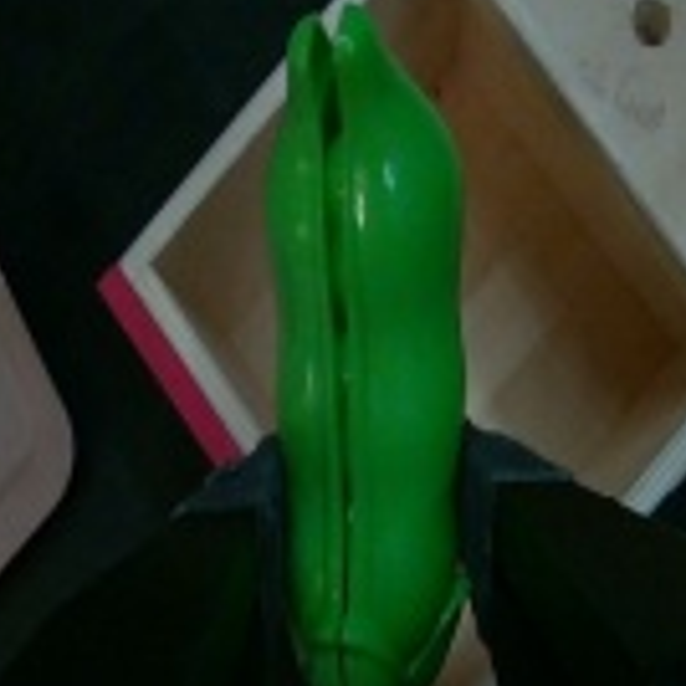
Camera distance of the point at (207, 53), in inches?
Maybe 11.3 inches.
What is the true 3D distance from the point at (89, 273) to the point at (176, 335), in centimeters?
Around 10.8 centimeters.
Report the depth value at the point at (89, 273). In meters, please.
The camera is 0.276 meters from the point at (89, 273).
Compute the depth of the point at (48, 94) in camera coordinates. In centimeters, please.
It's about 28.8 centimeters away.
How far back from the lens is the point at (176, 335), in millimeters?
About 181 millimeters.
